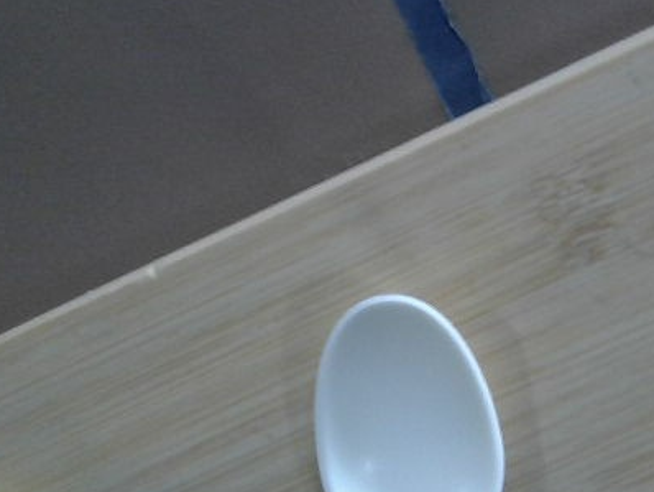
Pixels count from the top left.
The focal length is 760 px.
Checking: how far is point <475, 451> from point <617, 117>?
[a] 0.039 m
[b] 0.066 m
[b]
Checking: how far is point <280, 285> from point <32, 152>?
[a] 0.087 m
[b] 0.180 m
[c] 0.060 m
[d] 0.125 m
[c]
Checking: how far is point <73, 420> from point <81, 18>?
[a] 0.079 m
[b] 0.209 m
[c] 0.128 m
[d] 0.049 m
[a]
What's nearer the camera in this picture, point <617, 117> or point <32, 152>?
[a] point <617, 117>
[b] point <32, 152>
[a]
